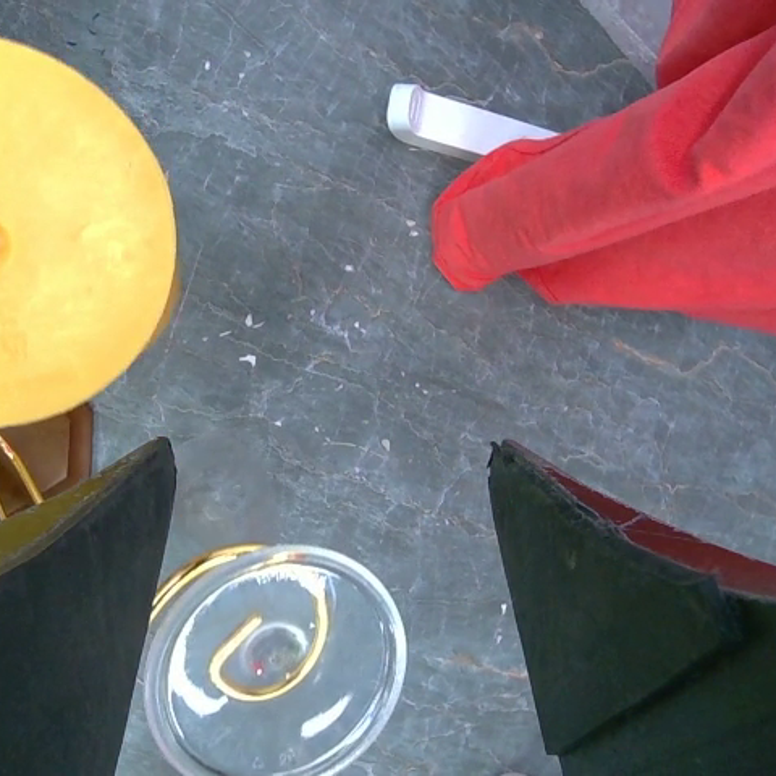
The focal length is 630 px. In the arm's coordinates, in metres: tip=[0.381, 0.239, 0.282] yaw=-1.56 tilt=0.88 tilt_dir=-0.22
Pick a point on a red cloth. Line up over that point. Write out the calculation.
Red cloth: at (702, 202)
Where the gripper would land: (220, 401)
Offset right in the image ≈ 0.138 m
Offset up in the image ≈ 0.078 m
Image right, in the arm's axes = (cos(yaw), sin(yaw)) = (cos(-1.56), sin(-1.56)) = (0.011, -1.000)
Image up, in the arm's axes = (-sin(yaw), cos(yaw)) = (1.000, 0.011)
Move = offset right × image right + offset up × image up = 0.138 × (0.011, -1.000) + 0.078 × (1.000, 0.011) = (0.080, -0.137) m
Target = tip + move = (0.381, 0.239) + (0.080, -0.137) = (0.461, 0.102) m
Length of the move = √(0.080² + (-0.137)²) = 0.159 m
Lined up already (within 0.02 m)? 0.159 ≥ 0.02, so no
